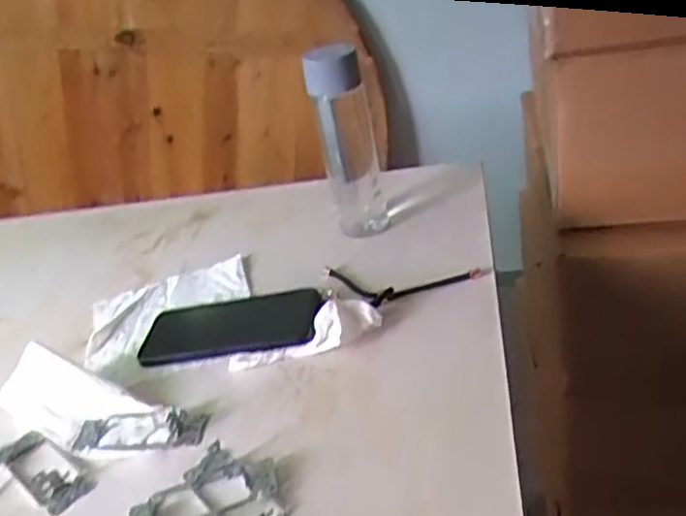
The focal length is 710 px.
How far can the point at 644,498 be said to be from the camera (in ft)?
3.16

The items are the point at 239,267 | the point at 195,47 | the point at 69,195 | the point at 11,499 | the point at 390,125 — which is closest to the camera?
the point at 11,499

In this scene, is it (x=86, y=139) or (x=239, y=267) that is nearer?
(x=239, y=267)

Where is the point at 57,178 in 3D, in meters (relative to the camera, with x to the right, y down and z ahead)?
(-0.626, -0.173, 1.549)

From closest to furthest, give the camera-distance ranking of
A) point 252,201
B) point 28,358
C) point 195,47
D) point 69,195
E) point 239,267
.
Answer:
1. point 28,358
2. point 239,267
3. point 252,201
4. point 195,47
5. point 69,195

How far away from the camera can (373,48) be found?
1.41m

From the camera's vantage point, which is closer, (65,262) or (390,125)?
(65,262)

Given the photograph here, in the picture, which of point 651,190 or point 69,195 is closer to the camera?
point 651,190

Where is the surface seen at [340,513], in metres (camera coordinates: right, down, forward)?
(-0.002, 0.171, 0.473)

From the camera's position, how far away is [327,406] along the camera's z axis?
55.6 centimetres

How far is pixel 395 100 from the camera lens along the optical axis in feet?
5.60

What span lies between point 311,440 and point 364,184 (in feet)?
1.06

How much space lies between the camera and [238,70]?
1.46 metres

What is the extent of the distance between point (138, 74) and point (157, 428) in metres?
1.08

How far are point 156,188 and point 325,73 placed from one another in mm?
1024

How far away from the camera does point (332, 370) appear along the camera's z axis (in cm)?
58.1

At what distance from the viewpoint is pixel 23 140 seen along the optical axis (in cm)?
149.8

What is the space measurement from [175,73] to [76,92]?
0.21 meters

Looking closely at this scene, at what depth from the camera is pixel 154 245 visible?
0.84m

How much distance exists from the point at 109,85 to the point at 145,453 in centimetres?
112.3

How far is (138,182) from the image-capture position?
5.222 ft

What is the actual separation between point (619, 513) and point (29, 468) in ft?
2.60

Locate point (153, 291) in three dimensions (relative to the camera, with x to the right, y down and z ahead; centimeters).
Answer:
(-19.8, 3.5, 73.9)
